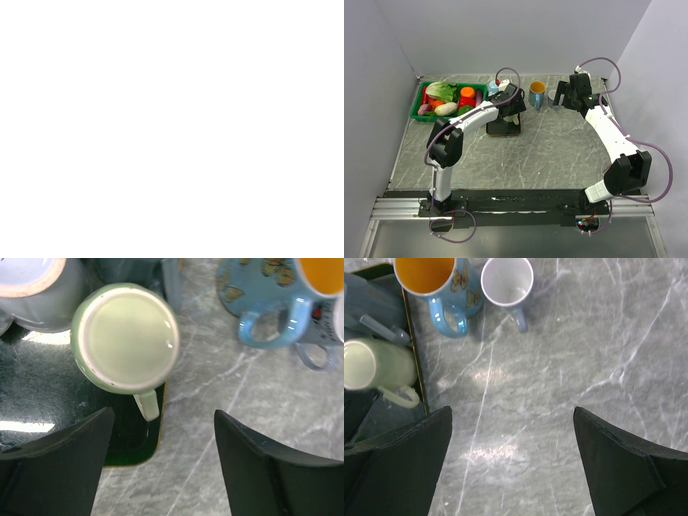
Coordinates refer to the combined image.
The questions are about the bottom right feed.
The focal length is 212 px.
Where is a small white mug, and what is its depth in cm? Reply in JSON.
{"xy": [506, 282], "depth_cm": 31.3}
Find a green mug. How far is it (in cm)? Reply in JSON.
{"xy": [373, 368], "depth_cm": 29.8}
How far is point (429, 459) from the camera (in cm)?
11.3
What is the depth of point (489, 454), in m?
0.375
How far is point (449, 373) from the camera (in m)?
0.379
